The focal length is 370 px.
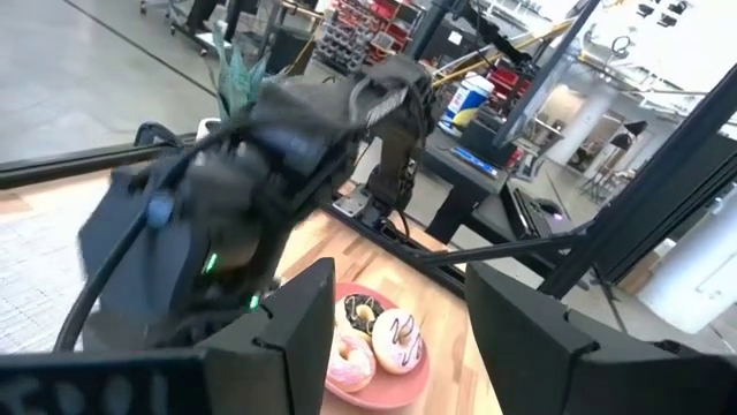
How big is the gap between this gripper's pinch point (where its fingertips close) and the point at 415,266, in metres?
0.658

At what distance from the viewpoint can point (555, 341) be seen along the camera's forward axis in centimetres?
6.5

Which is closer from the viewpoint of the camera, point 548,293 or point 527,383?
point 527,383

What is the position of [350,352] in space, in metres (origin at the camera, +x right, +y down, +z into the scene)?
(-0.026, 0.173, 0.459)

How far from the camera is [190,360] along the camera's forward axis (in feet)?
0.114

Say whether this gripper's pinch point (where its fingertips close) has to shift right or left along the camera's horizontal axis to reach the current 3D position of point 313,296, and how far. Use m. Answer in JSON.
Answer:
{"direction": "left", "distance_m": 0.022}

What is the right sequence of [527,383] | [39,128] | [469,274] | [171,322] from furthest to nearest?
[39,128], [171,322], [469,274], [527,383]

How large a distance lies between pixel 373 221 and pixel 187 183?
59.0 centimetres

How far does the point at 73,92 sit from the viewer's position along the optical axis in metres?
2.355

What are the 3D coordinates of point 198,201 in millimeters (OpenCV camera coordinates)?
(-87, -5, 186)

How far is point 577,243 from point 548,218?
0.490m

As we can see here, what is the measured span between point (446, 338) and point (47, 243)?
573 millimetres

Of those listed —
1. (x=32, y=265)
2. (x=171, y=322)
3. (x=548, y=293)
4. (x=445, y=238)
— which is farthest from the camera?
(x=445, y=238)

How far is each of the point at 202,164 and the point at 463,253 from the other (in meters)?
0.599

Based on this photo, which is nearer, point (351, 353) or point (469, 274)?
point (469, 274)

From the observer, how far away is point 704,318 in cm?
342.2

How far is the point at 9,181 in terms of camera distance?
1.549 feet

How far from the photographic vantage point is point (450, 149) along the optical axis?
3.637 ft

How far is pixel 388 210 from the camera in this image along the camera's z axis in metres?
0.743

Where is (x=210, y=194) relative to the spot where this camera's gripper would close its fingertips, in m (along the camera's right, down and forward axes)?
(-0.093, -0.028, 0.080)

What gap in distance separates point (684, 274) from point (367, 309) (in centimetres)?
412.3

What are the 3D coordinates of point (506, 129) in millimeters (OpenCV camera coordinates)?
(375, -228, 1038)

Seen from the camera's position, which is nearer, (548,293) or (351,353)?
(351,353)

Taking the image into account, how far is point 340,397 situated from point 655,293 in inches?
165.54

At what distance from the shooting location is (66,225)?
47.0cm

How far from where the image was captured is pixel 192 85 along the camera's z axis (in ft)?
11.031

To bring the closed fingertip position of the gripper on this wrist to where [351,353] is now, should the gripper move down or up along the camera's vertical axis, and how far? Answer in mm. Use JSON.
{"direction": "down", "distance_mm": 155}
